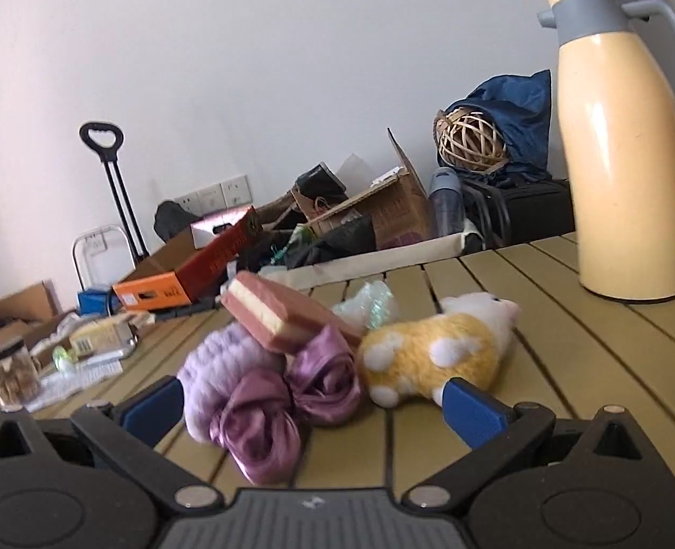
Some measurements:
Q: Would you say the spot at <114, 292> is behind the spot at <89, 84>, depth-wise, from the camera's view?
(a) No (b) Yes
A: (a) No
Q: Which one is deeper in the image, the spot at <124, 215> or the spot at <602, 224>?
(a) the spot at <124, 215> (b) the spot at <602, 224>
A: (a) the spot at <124, 215>
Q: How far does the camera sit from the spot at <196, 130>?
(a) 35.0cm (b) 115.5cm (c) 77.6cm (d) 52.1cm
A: (b) 115.5cm
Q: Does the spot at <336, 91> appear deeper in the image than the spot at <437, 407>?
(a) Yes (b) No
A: (a) Yes
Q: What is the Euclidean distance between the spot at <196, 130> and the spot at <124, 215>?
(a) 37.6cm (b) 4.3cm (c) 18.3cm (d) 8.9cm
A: (a) 37.6cm
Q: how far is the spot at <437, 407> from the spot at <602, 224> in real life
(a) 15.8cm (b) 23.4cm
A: (b) 23.4cm
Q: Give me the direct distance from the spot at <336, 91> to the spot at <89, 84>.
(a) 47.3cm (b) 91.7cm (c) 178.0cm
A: (b) 91.7cm
